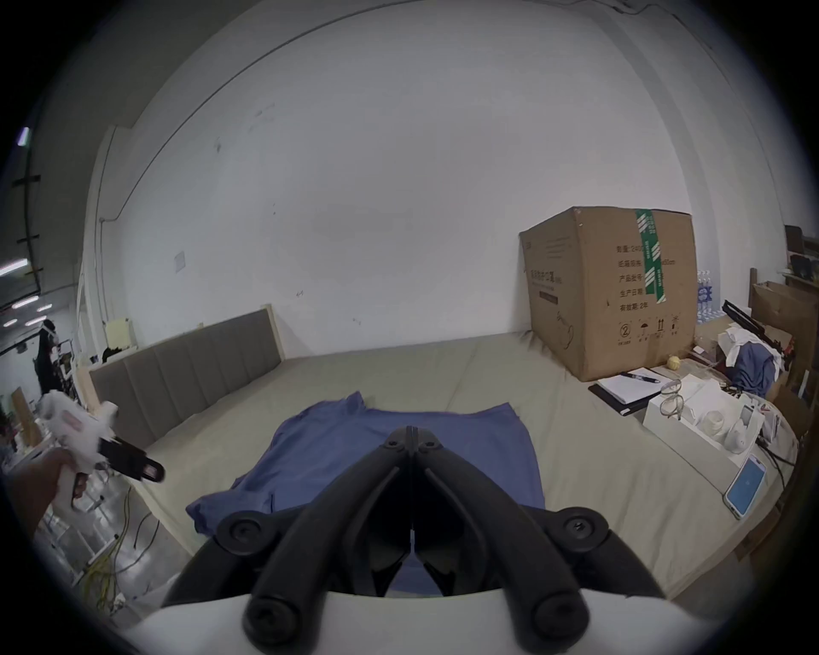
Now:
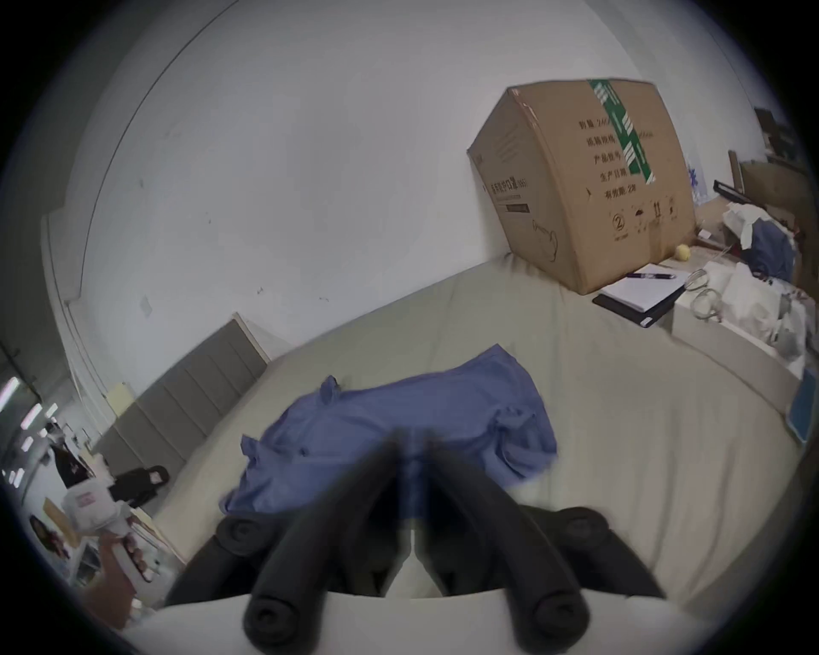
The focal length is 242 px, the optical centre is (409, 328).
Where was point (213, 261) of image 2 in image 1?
[265, 250]
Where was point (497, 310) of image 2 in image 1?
[510, 377]
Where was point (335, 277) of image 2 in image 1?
[374, 306]
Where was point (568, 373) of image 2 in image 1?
[556, 435]
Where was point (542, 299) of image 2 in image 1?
[549, 378]
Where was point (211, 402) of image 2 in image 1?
[222, 375]
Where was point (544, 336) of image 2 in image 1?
[544, 406]
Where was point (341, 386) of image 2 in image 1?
[366, 403]
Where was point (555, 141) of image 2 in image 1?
[594, 258]
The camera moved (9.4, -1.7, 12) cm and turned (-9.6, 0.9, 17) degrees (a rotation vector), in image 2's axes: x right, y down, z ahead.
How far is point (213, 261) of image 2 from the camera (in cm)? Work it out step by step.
Same point in image 1: (265, 250)
Lens distortion: too large to triangulate
Estimated depth ≈ 109.1 cm
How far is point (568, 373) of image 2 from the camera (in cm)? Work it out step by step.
Same point in image 1: (556, 435)
Lens distortion: too large to triangulate
Estimated depth ≈ 32.4 cm
